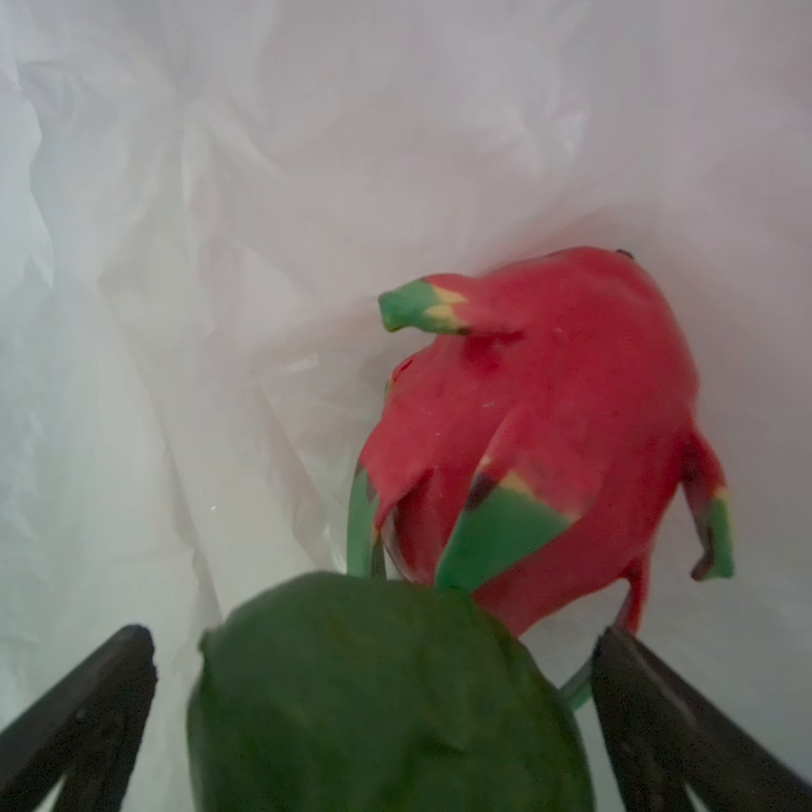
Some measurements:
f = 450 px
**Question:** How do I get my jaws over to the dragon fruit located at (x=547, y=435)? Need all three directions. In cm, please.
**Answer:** Right by 3.8 cm, up by 3.7 cm, forward by 2.1 cm

